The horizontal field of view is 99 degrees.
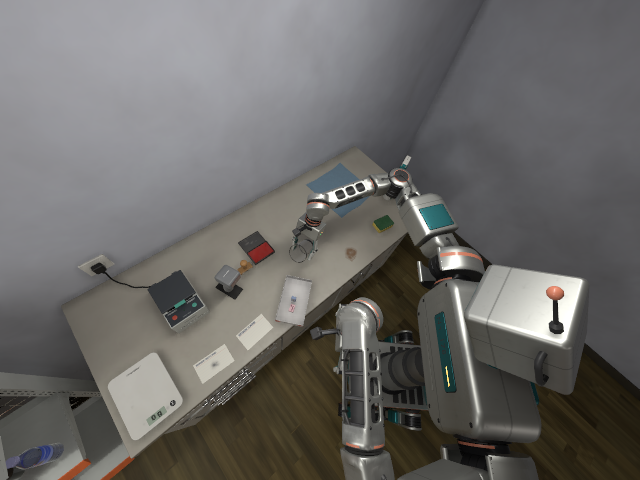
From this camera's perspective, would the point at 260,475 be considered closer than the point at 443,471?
No

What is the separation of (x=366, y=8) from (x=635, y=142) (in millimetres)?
1507

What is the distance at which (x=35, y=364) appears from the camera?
1.20 metres

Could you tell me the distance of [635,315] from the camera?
1772mm

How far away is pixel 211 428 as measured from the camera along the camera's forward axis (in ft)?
5.39

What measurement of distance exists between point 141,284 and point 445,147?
2.22 m

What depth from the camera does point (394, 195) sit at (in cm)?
107.0

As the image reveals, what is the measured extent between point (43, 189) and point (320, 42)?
0.98 m

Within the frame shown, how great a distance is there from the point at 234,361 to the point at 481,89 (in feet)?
6.93

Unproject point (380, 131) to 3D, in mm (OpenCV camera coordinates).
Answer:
(404, -724, 1817)

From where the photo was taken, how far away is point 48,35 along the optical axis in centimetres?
54.3

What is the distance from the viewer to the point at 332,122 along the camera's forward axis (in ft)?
4.55

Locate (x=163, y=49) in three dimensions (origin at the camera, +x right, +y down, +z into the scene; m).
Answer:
(-0.395, -0.481, 0.688)

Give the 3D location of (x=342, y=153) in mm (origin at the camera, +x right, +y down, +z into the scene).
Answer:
(138, -530, 1668)

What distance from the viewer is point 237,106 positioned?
949 millimetres

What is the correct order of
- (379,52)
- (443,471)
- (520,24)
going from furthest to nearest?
1. (520,24)
2. (379,52)
3. (443,471)

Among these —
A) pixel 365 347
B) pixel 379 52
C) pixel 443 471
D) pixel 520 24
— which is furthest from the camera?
pixel 520 24

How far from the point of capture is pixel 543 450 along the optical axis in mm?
1799

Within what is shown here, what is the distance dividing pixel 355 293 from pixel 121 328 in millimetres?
1556

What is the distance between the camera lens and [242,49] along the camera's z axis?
0.82m

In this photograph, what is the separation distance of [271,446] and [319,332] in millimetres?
1448

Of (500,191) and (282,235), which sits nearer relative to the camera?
(282,235)

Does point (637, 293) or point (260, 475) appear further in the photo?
point (637, 293)
